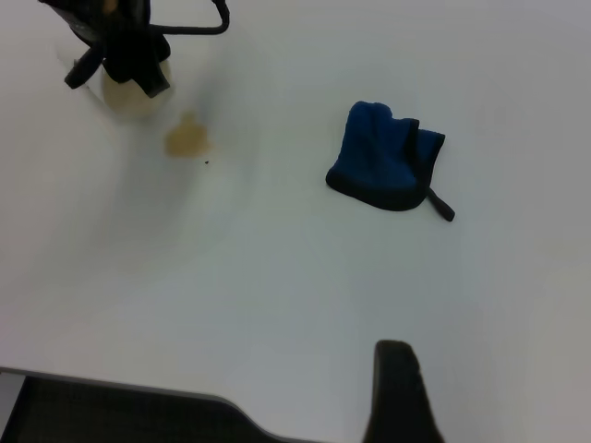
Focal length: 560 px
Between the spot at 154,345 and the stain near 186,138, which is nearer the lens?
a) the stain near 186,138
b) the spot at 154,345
b

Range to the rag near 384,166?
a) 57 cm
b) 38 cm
a

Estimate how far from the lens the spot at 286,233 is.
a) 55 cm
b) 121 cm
a

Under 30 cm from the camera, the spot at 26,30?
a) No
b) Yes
a

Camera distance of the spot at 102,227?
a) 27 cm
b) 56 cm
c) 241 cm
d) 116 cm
b

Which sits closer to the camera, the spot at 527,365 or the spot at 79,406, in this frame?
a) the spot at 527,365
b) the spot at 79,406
a

